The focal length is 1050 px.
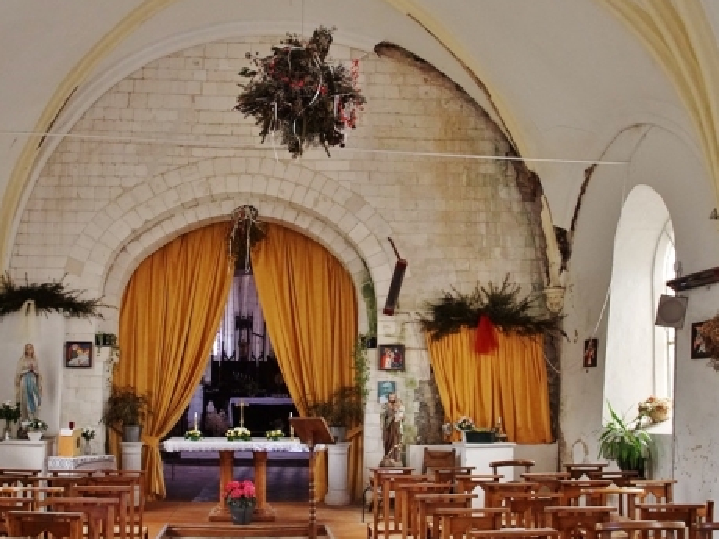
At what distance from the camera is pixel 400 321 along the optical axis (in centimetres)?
1364

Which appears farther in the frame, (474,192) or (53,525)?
(474,192)

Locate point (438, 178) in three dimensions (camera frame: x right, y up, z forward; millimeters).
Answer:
(1043, 1201, 14011)

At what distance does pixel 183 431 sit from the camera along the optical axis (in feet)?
60.9

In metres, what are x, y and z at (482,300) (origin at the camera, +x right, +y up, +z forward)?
(1.58, -0.40, 13.70)

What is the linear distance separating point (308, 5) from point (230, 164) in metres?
2.28

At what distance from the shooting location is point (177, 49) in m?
13.8

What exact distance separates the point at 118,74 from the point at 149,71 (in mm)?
438

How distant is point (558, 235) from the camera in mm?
13437

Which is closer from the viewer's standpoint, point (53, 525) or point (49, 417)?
point (53, 525)

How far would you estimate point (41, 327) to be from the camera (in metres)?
13.0

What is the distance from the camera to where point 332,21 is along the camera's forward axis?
1390 cm

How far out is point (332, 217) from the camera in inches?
544

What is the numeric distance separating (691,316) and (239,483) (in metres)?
4.99

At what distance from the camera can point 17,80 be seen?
1220 centimetres

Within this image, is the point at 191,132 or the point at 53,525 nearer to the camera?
the point at 53,525

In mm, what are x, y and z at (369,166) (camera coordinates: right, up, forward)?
(133, 1363, 13948)

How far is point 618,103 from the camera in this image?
11.5 meters

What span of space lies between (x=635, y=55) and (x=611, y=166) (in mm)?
1962

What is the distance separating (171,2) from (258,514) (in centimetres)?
616

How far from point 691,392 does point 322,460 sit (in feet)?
18.1
